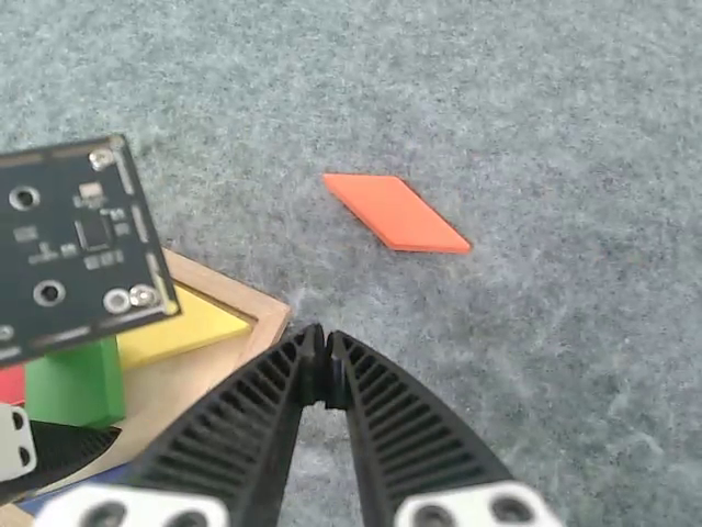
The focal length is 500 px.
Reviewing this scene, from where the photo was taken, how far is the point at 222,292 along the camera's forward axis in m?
0.22

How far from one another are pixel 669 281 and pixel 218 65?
0.808 feet

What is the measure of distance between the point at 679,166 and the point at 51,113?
12.53 inches

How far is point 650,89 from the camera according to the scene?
10.09 inches

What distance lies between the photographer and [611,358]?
0.21m

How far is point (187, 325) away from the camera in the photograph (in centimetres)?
20.9

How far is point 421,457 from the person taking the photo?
0.09m

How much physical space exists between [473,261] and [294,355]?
0.430ft

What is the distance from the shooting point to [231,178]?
245 millimetres

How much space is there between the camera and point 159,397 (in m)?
0.20

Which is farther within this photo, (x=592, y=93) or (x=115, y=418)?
(x=592, y=93)

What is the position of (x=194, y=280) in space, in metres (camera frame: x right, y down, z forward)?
(-0.066, 0.010, 0.218)

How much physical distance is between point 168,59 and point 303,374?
228 millimetres

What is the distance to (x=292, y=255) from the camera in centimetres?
22.9

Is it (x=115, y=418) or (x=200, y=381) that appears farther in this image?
(x=200, y=381)

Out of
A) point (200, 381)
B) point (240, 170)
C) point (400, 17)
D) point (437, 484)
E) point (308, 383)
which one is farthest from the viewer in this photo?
point (400, 17)

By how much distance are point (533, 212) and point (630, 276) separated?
0.05m

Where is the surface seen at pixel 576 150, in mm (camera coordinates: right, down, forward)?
(113, -53, 245)

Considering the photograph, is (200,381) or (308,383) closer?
(308,383)

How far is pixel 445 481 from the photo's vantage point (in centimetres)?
8.1

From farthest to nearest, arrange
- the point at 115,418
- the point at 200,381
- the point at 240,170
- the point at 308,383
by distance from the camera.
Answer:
the point at 240,170, the point at 200,381, the point at 115,418, the point at 308,383

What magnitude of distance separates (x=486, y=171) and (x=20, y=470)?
215 millimetres

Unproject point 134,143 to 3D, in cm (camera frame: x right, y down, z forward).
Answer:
(-10.8, -5.8, 25.4)
